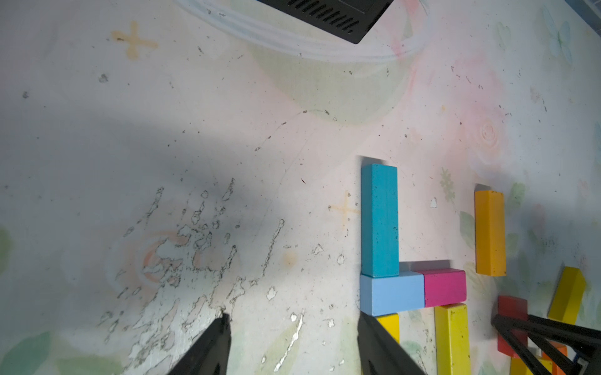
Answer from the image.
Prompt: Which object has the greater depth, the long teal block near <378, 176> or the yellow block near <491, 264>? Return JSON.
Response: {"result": "yellow block"}

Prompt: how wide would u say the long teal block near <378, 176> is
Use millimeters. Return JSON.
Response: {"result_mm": 31}

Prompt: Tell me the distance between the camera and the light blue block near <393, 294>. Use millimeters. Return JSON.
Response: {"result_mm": 174}

